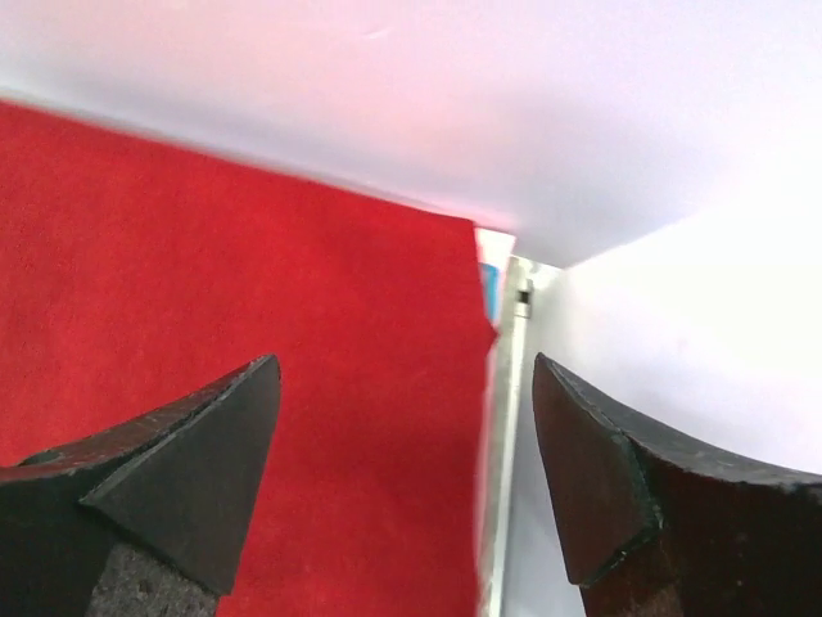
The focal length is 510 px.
distance, fingertips to the red cloth at (161,266) ... 5.6 inches
